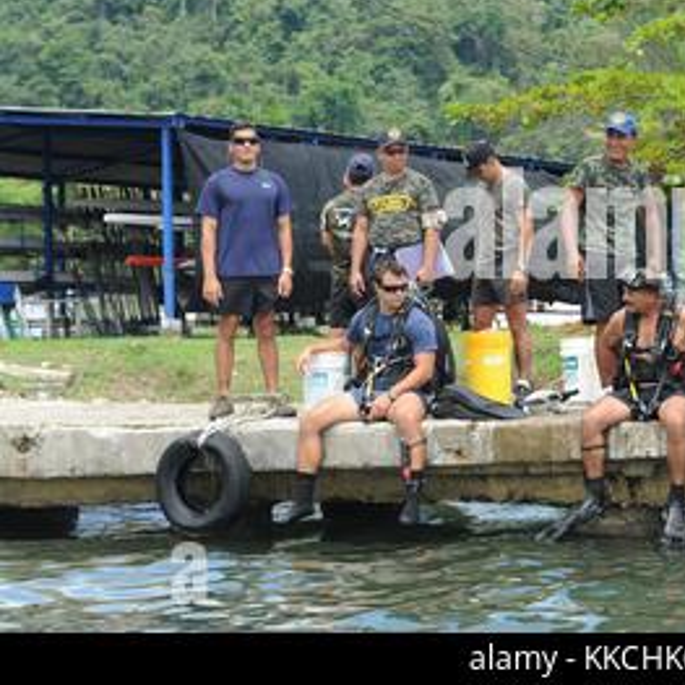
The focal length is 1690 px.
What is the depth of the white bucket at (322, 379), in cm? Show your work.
Edge pixels: (322, 352), (322, 399)
True span ≈ 29.4 cm
Span in the image = 399 - 352 = 47 px
Depth = focal length × true span / span in the image = 1690 × 29.4 / 47 = 1057.1 cm
